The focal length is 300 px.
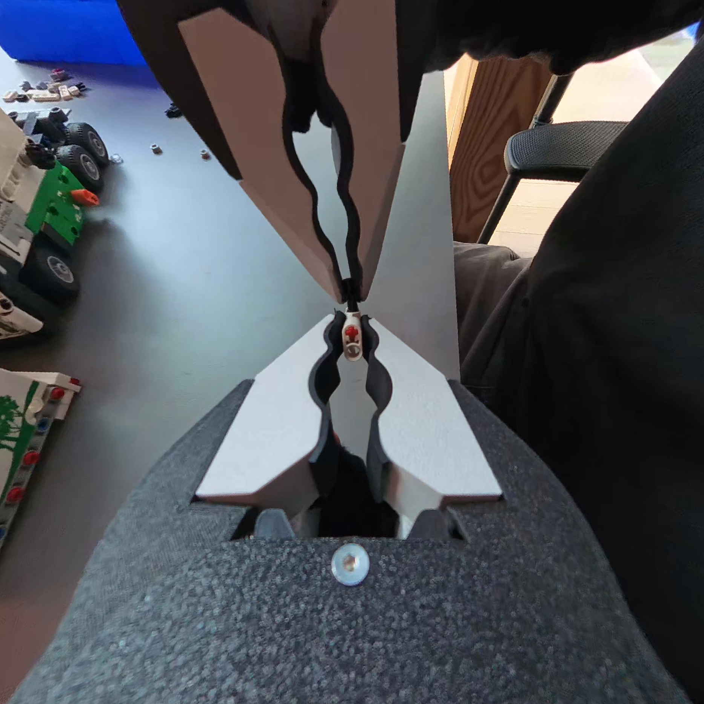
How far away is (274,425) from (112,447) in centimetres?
13.6

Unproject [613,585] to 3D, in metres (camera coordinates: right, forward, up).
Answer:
(0.044, 0.050, -0.039)

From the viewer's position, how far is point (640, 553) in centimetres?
16.2

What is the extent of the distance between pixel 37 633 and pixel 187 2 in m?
0.234

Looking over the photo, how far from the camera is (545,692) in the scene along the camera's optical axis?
0.037 m

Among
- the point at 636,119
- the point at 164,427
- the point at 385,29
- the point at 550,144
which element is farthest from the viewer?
the point at 550,144

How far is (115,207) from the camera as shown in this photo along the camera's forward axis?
246mm

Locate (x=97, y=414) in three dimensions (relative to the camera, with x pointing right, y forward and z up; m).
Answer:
(-0.140, 0.169, -0.035)

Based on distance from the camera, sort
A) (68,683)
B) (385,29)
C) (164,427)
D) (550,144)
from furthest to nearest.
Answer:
1. (550,144)
2. (164,427)
3. (385,29)
4. (68,683)

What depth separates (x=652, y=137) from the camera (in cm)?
19.0

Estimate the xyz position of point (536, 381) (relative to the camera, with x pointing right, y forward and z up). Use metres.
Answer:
(0.153, 0.250, -0.025)

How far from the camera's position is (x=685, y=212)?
164mm

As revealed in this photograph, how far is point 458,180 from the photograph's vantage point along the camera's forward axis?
0.798 meters

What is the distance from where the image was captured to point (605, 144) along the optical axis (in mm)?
335

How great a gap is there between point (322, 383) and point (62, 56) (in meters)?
0.537

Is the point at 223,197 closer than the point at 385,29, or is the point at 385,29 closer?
the point at 385,29

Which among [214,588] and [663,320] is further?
[663,320]

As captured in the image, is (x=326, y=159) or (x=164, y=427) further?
(x=326, y=159)

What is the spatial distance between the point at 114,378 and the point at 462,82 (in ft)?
2.907

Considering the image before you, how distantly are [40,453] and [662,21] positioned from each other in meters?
0.480

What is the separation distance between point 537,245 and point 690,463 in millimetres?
1238

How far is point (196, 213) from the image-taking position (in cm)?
24.2

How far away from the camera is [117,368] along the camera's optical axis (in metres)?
0.182
